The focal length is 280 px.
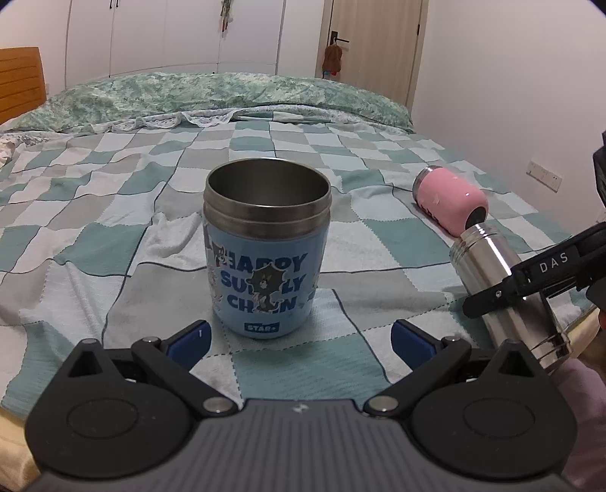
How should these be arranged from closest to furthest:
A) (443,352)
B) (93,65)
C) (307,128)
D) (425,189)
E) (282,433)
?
(282,433)
(443,352)
(425,189)
(307,128)
(93,65)

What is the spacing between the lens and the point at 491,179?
2.043 feet

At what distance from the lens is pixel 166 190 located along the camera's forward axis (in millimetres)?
377

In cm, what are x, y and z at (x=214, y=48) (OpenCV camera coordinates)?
(-63.2, -146.5, 157.7)

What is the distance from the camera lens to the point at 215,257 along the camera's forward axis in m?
0.165

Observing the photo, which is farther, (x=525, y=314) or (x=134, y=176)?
(x=134, y=176)

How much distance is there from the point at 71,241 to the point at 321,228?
0.307m

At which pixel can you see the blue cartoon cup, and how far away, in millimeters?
[265,257], 154 millimeters

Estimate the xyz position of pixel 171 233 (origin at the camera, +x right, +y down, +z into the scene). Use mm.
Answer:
(-146, -21, 292)

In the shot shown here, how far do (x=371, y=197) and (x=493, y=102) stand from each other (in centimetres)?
175.9

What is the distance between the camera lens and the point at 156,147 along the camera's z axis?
58.8 cm

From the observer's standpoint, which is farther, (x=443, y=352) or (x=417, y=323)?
(x=417, y=323)

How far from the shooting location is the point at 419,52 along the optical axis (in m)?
1.875

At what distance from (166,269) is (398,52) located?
252.7 cm

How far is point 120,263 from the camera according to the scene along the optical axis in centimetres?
23.9

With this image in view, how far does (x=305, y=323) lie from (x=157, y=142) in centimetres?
64.1

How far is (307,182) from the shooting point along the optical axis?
0.190 m

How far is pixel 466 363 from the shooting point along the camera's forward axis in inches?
3.26
